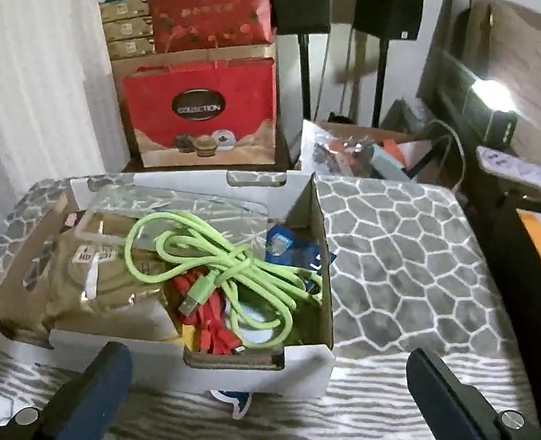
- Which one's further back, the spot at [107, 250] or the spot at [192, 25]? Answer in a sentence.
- The more distant is the spot at [192, 25].
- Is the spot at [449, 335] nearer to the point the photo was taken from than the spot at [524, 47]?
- yep
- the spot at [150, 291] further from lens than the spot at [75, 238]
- nope
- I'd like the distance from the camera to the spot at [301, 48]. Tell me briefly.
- Around 844 mm.
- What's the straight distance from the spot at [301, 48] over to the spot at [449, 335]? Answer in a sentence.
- It's about 830 mm.
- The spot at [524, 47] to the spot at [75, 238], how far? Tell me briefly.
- About 1080 mm apart.
